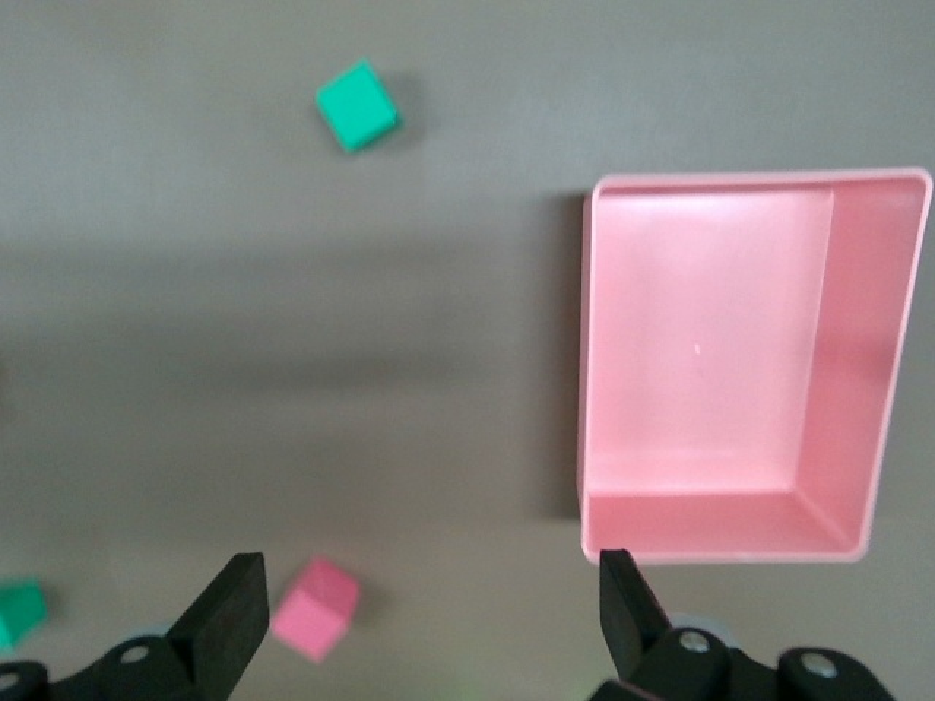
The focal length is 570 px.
**Question:** Hey, is the bin at pixel 586,378 within 70 cm of your fingertips right now? Return a boolean.
**Answer:** true

